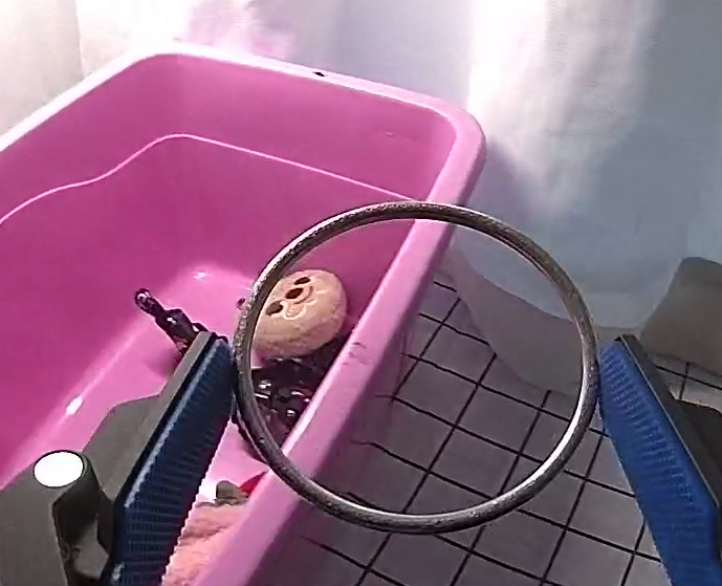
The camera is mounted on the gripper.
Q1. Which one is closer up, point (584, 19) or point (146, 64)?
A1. Point (584, 19) sits closer.

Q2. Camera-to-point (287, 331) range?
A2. The depth is 42.6 cm.

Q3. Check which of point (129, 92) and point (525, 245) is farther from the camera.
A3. Point (129, 92) is deeper.

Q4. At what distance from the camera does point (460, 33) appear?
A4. Its depth is about 38.1 cm.

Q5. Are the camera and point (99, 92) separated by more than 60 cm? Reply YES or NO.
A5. NO

